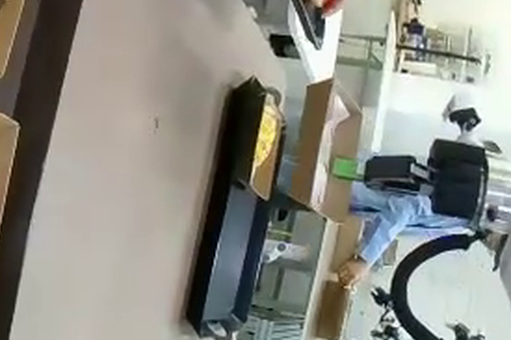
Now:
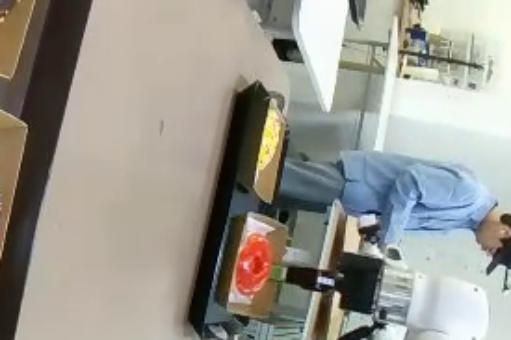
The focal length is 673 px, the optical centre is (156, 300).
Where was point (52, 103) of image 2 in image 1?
[45, 100]
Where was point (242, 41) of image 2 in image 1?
[237, 37]
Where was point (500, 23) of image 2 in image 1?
[497, 17]
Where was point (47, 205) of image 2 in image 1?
[41, 204]
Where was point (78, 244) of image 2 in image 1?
[73, 242]
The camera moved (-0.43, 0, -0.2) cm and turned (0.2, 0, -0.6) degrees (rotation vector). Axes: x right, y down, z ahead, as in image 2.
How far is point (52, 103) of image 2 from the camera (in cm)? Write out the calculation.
In image 1: (45, 100)
Lens distortion: too large to triangulate
Estimated depth ≈ 47.5 cm
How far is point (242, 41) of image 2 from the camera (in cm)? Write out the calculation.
In image 1: (237, 37)
Lens distortion: too large to triangulate
Estimated depth ≈ 89.5 cm
